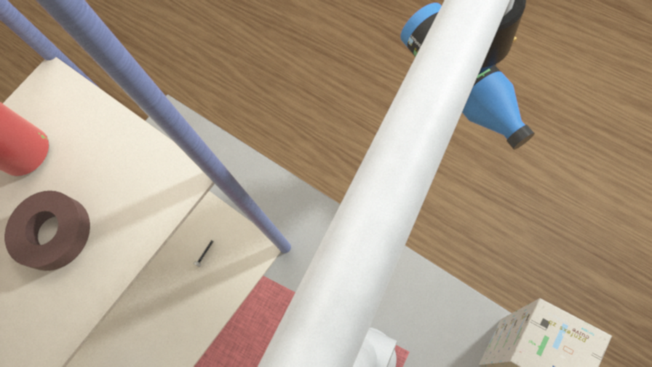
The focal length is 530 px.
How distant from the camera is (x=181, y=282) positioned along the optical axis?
30.89 inches

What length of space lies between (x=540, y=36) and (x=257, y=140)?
0.918m

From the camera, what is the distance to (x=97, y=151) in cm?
52.5

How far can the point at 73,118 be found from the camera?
54.1cm

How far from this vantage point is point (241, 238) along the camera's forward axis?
79.5 cm

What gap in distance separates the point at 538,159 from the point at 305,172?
665 millimetres

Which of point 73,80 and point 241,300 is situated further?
point 241,300

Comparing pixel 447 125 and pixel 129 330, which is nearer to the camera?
pixel 447 125

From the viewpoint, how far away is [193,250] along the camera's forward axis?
798mm

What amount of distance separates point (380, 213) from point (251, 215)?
321 millimetres

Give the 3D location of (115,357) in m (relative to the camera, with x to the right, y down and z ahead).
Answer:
(-0.300, 0.248, 0.760)

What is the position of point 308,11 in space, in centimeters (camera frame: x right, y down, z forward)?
(-5.7, -57.0, 177.2)

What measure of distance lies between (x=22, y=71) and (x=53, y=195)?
1.615 metres

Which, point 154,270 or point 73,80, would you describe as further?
point 154,270

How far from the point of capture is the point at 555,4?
5.446 ft

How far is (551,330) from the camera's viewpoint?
1.657 ft

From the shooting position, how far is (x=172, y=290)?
2.566 feet
